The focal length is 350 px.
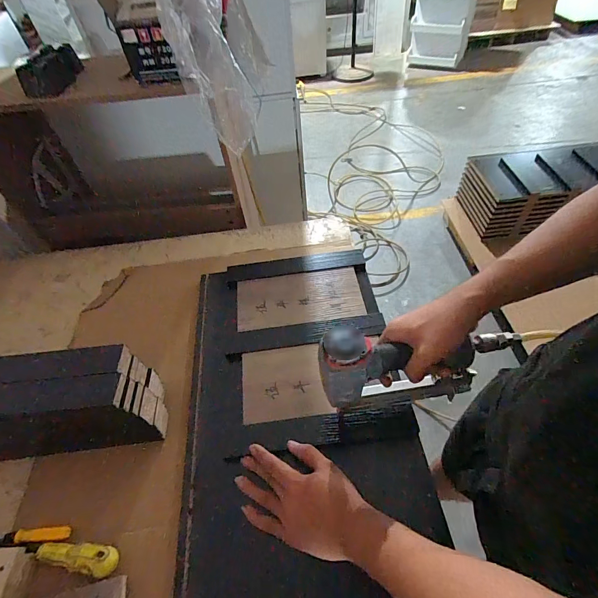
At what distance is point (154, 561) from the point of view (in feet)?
1.61

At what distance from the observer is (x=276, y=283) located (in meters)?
0.75

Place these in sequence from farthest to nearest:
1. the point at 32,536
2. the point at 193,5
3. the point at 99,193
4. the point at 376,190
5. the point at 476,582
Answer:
the point at 376,190 → the point at 99,193 → the point at 193,5 → the point at 32,536 → the point at 476,582

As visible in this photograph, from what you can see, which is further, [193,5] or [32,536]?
[193,5]

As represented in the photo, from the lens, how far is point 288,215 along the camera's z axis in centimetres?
160.0

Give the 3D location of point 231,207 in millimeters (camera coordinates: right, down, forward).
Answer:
(-196, -264, 1023)

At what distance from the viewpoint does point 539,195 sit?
161.0 cm

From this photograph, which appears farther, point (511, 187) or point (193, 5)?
point (511, 187)

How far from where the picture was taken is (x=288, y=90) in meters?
1.19

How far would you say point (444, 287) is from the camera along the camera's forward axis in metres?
1.80

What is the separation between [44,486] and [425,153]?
2.72m

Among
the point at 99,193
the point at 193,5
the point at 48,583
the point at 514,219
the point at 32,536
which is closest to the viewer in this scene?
the point at 48,583

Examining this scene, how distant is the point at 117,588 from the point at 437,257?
6.121 feet

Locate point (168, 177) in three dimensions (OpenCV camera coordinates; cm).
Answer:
(-40.2, -37.4, 109.2)

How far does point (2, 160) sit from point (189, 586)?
1.10m

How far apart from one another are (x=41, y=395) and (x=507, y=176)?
1970 millimetres

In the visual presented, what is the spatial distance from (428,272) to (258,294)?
137.7cm

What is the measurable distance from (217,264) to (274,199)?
2.561ft

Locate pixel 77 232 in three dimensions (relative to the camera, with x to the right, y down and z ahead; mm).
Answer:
(-705, -211, 1128)

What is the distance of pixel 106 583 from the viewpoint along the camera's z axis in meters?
0.46

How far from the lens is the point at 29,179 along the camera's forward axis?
100.1 centimetres

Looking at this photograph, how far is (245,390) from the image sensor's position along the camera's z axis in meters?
0.60

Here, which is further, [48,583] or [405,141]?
[405,141]
